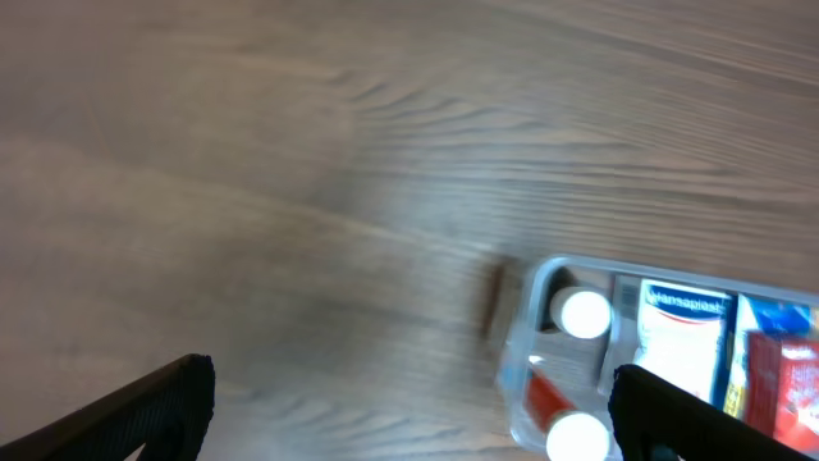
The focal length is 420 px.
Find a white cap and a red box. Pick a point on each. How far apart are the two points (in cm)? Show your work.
White cap: pixel (581, 307), depth ≈ 25.4 cm
Red box: pixel (783, 359), depth ≈ 31.6 cm
Gap across the image ≈ 18.8 cm
Depth gap = 31.6 - 25.4 = 6.2 cm
Distance = √(gap across the image² + depth gap²) = √(18.8² + 6.2²) = 19.8 cm
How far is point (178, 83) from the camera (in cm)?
34.5
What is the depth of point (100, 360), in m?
0.344
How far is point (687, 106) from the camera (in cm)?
37.9
